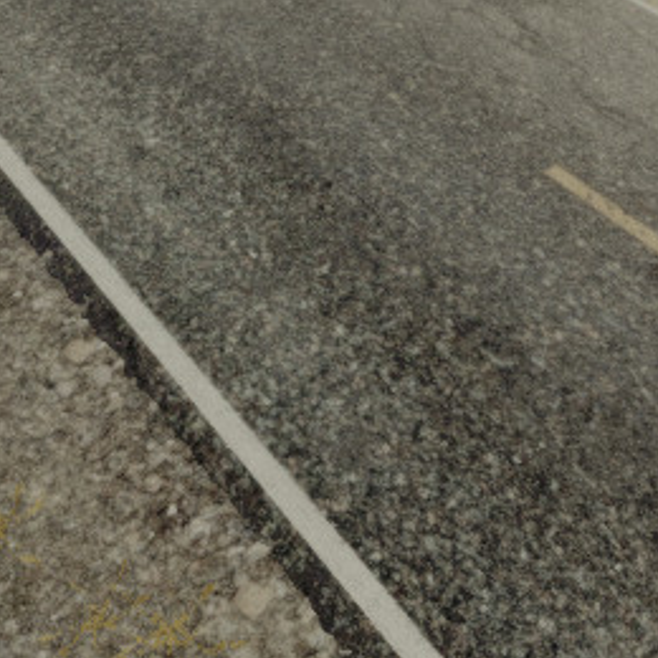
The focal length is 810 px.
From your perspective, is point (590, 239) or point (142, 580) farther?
point (590, 239)

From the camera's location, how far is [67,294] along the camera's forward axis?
5.73 metres

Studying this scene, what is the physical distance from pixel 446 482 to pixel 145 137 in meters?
3.66

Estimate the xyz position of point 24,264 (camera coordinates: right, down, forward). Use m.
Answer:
(-2.24, -0.50, 5.84)

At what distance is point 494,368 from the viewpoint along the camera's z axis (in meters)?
5.60

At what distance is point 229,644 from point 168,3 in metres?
5.97

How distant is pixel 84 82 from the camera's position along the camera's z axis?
6912 millimetres

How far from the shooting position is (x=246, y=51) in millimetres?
7421

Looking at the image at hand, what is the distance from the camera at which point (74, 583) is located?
183 inches

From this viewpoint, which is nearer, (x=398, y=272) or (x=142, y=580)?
(x=142, y=580)

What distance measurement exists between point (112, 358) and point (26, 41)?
11.9 ft

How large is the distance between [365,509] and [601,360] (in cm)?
201

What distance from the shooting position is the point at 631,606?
480 centimetres

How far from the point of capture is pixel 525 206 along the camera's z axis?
6.58m

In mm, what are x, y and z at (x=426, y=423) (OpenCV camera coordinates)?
(603, 553, 5304)

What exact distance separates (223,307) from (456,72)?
3652 mm

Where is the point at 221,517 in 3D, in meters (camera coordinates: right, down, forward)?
(-0.64, 1.05, 4.95)

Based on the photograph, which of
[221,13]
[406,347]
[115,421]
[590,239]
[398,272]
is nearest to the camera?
[115,421]

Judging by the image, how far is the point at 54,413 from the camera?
522 centimetres

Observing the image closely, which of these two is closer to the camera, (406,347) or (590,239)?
(406,347)

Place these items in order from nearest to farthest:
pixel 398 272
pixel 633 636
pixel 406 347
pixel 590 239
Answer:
pixel 633 636 → pixel 406 347 → pixel 398 272 → pixel 590 239

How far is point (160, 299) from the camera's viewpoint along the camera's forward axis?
5653 millimetres

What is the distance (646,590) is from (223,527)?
2378 millimetres
